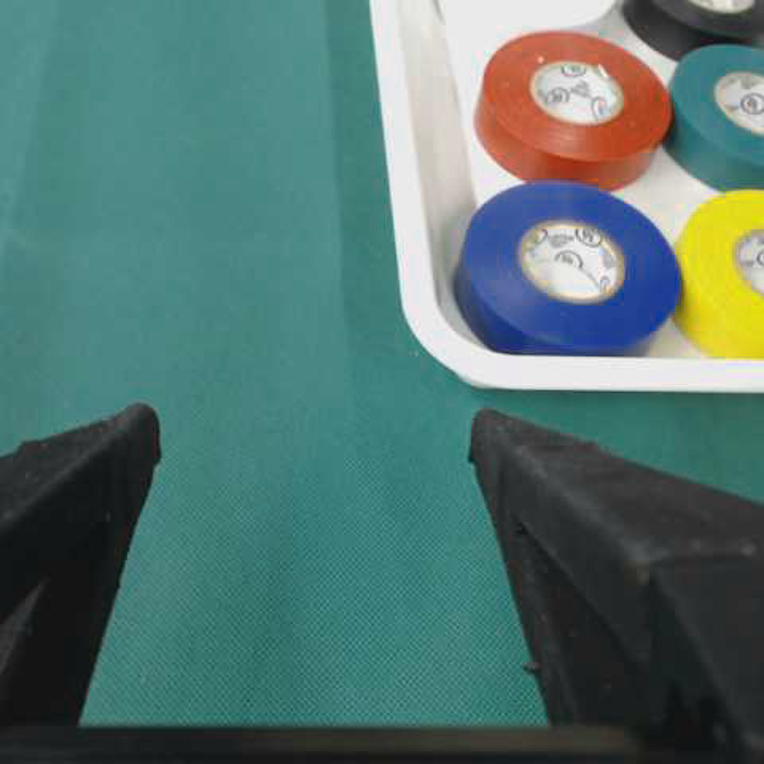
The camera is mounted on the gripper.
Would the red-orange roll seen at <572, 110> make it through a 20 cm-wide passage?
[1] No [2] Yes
[2] Yes
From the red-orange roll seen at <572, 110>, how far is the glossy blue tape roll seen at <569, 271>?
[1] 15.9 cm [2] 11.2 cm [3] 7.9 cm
[3] 7.9 cm
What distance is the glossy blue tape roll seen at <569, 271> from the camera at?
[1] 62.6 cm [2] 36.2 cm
[2] 36.2 cm
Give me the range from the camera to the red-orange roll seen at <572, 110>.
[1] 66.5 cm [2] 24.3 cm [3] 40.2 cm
[3] 40.2 cm
